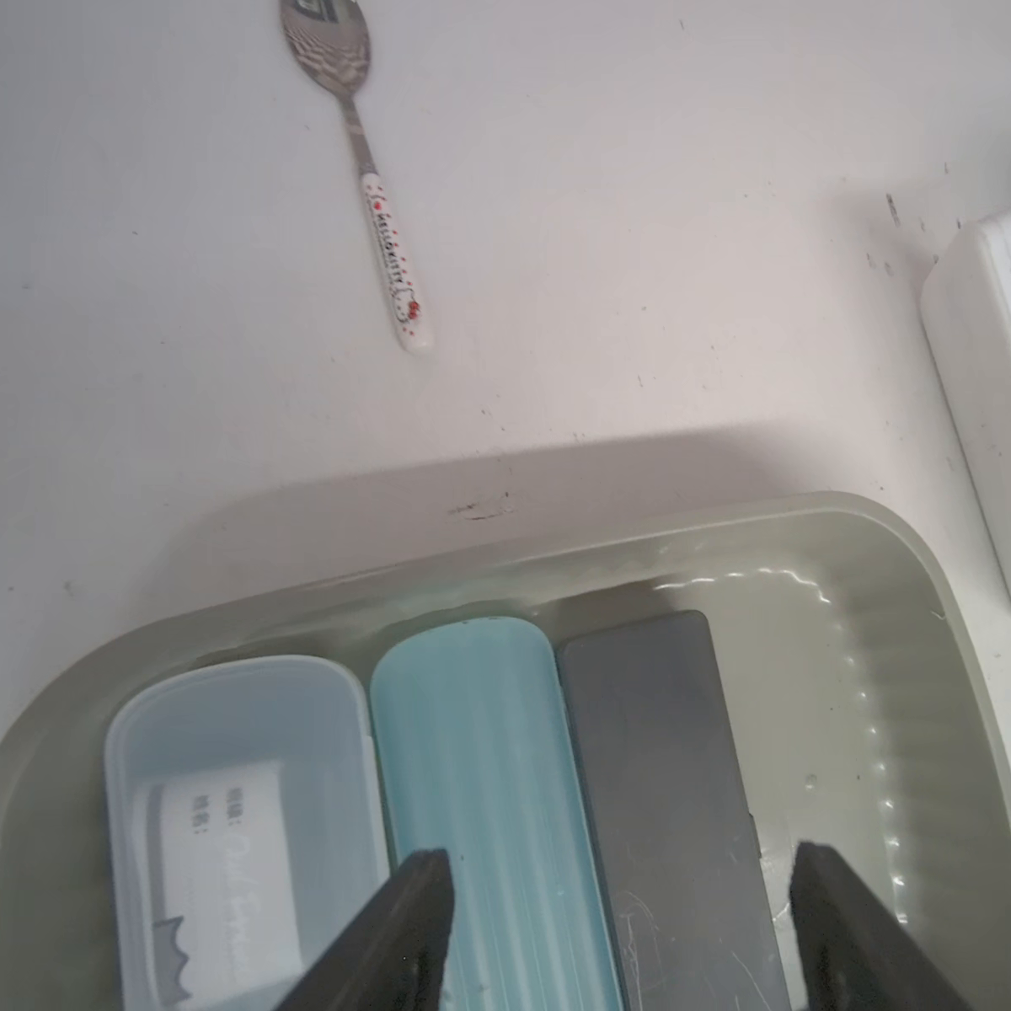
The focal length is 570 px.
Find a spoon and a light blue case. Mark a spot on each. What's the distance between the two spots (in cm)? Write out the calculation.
Spoon: pixel (324, 50), depth ≈ 28.5 cm
Light blue case: pixel (482, 788), depth ≈ 21.9 cm
Difference in the image plane ≈ 33.1 cm
Depth difference = 28.5 - 21.9 = 6.6 cm
Straight-line distance = √(difference in the image plane² + depth difference²) = √(33.1² + 6.6²) = 33.8 cm
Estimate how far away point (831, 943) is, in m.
0.072
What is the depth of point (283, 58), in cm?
28.5
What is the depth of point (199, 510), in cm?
24.1
